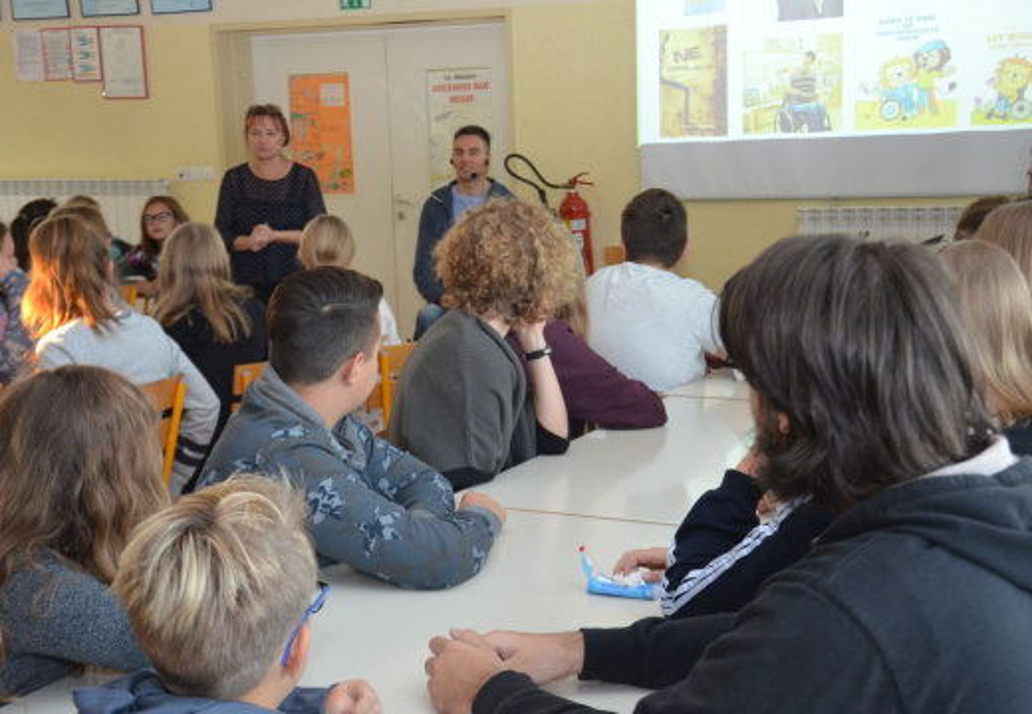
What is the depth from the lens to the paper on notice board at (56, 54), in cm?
742.6
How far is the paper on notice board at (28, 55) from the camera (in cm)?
750.4
